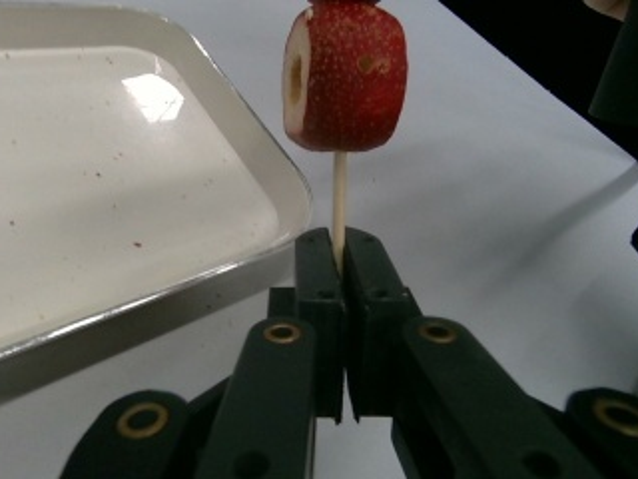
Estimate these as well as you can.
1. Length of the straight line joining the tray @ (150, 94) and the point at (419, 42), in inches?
9.9
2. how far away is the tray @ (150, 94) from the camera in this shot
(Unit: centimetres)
19.4
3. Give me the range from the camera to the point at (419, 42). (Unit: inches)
14.3
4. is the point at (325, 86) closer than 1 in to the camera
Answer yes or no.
No
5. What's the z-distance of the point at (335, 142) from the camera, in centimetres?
8.6
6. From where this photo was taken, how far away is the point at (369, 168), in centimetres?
23.0
